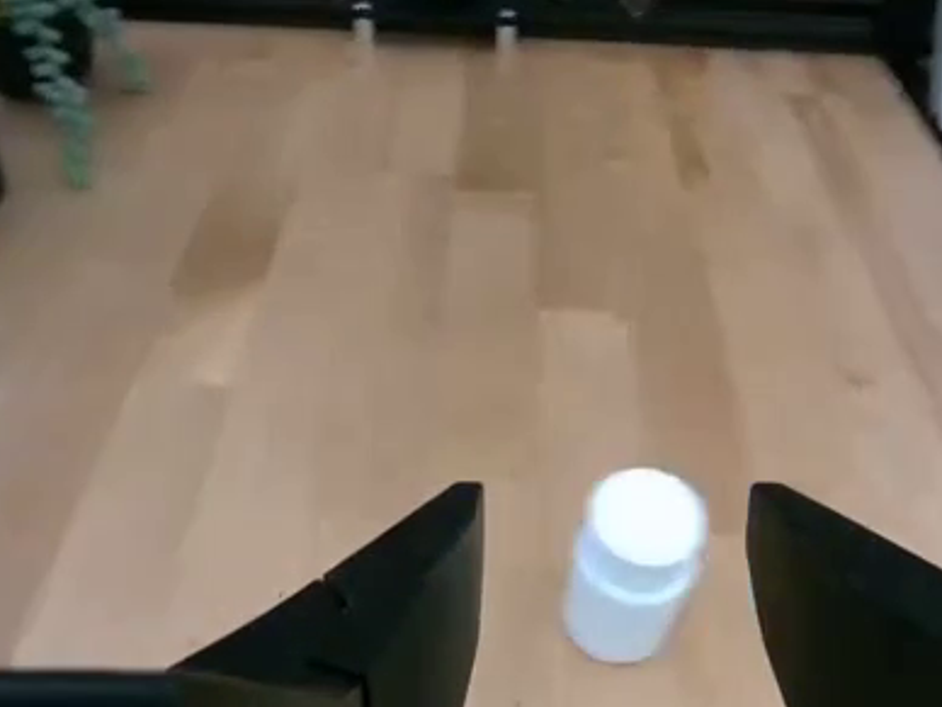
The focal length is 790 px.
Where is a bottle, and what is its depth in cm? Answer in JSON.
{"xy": [634, 574], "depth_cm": 23.5}
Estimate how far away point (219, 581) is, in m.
0.292
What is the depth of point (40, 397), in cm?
34.3
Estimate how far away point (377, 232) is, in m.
0.432
